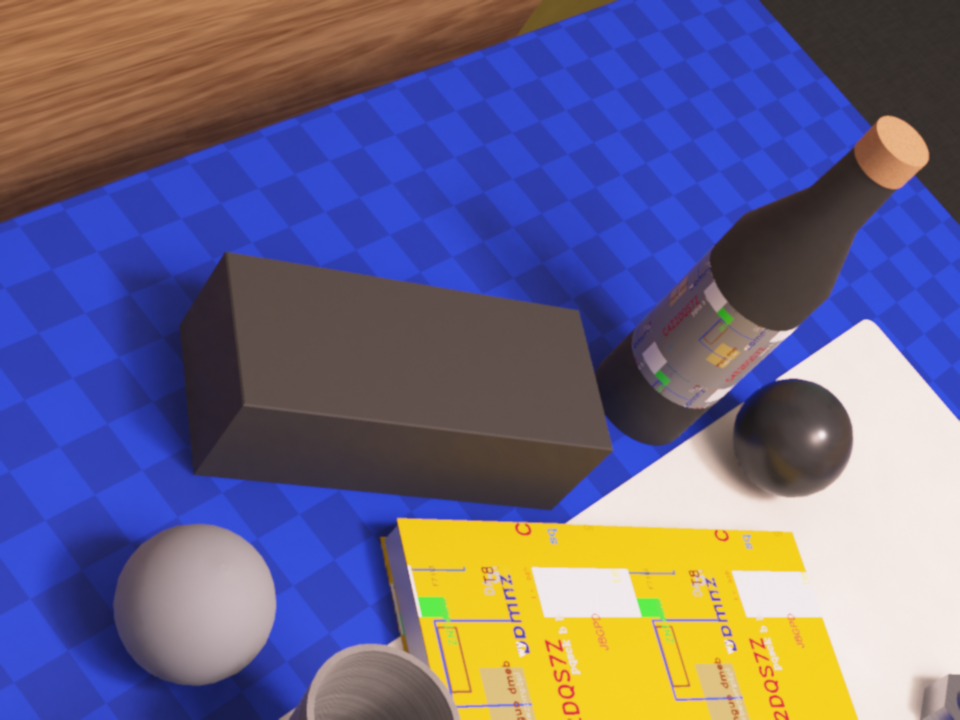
**Question:** If you measured straight from the spot at column 702, row 43 to the ball located at column 194, row 604 with a ruler, what would you get? I need it in metres. No need to be exact.
**Answer:** 0.66 m.

**Question:** 1.6 m: is the ball located at column 194, row 604 farther than that from the camera?
**Answer:** No.

**Question:** Depth estimate for the spot at column 644, row 662, please. I need it in metres. No need to be exact.
**Answer:** 0.83 m.

**Question:** How far away from the viewer does the box located at column 387, row 387 sit? I need it in metres. No need to be exact.
**Answer:** 0.79 m.

**Question:** Please verify whether the lens is less than 2 m from the spot at column 945, row 583.
**Answer:** Yes.

**Question:** whats closer to the camera the spot at column 539, row 587 or the spot at column 144, row 638
**Answer:** The spot at column 144, row 638.

**Question:** hey which is further back, the spot at column 861, row 392 or the spot at column 572, row 321
**Answer:** The spot at column 861, row 392.

**Question:** Calculate the distance from the spot at column 861, row 392 to the box located at column 387, row 387. I need it in metres. No need to be exact.
**Answer:** 0.39 m.

